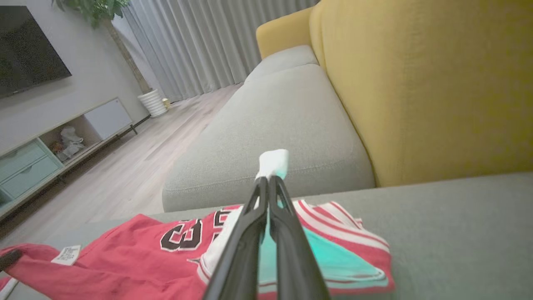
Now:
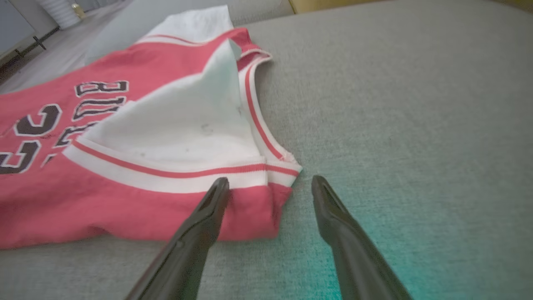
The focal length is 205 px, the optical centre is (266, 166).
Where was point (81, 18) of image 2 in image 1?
[168, 109]
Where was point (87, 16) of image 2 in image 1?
[172, 106]
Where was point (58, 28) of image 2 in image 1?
[149, 116]
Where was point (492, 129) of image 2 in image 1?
out of view
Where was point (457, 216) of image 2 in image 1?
out of view
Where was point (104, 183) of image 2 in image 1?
out of view
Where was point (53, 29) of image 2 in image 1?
[145, 117]
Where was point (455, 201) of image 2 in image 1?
out of view
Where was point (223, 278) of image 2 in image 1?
out of view
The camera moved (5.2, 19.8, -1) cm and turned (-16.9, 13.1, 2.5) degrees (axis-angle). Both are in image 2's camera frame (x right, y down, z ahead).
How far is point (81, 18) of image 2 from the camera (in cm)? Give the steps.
Same point in image 1: (168, 109)
Lens distortion: too large to triangulate
Depth by eye ≈ 260.0 cm
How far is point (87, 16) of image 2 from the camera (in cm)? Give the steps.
Same point in image 1: (172, 106)
Lens distortion: too large to triangulate
Depth by eye ≈ 269.1 cm
